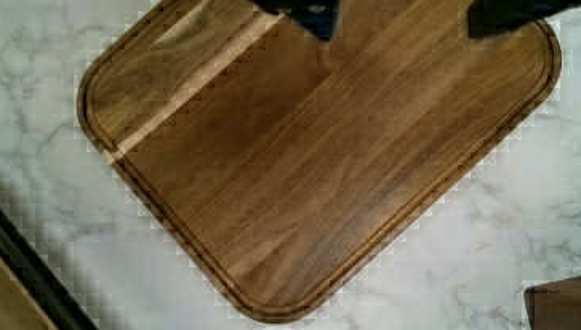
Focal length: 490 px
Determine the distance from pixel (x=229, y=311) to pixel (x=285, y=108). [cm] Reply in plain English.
It comes to 19.4 cm.
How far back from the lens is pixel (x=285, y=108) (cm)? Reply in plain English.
The camera is 45.9 cm from pixel (x=285, y=108).
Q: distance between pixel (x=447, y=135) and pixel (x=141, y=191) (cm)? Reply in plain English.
28.7 cm or so.
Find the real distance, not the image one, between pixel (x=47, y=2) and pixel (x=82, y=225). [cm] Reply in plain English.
Roughly 22.7 cm in a straight line.
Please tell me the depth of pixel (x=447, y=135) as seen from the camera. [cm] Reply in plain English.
Looks like 45.0 cm.
